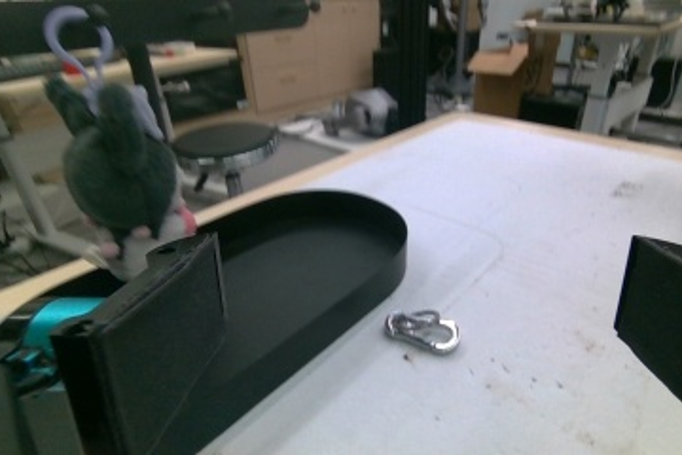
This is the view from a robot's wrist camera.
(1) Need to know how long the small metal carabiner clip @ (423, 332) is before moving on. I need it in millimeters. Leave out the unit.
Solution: 47
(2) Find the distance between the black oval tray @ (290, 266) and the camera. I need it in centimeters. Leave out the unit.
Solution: 33.4
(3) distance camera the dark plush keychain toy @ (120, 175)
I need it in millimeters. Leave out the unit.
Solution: 222
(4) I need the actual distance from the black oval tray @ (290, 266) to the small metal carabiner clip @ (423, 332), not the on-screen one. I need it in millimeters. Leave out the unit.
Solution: 128
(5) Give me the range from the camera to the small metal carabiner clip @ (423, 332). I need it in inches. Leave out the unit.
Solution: 10.3
